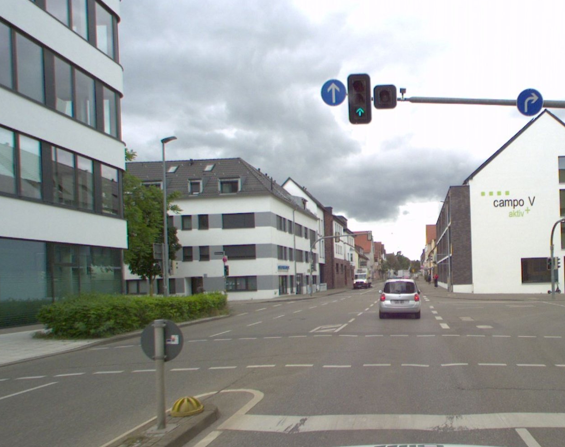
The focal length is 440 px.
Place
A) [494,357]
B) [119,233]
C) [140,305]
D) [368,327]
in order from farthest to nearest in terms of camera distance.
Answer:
[119,233] > [140,305] > [368,327] > [494,357]

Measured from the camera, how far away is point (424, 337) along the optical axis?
10.8 metres

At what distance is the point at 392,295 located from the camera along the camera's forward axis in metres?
16.0

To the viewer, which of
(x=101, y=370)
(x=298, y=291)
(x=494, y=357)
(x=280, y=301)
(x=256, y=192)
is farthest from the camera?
(x=298, y=291)

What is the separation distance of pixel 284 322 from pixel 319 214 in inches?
1684

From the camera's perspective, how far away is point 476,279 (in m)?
35.7

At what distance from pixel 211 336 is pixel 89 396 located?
7381mm

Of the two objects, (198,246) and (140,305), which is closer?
(140,305)

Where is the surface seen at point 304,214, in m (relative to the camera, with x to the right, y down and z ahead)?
(2.88, -0.98, 52.45)

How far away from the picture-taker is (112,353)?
13.0 m

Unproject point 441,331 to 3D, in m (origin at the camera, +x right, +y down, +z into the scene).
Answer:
(4.55, 3.06, 11.88)

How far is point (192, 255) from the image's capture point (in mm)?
42379

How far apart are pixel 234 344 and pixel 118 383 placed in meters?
4.18

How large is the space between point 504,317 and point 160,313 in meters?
13.7

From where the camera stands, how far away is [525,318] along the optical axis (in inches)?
589

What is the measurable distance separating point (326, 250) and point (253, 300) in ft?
77.9

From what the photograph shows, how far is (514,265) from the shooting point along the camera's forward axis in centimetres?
3477

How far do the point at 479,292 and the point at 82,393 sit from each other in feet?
113

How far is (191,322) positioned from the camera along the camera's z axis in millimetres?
21322

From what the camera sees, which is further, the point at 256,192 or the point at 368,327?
the point at 256,192

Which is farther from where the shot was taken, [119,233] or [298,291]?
[298,291]

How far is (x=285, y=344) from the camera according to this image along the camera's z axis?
11058mm

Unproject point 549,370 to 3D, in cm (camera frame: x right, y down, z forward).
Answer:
(440, 239, 630)
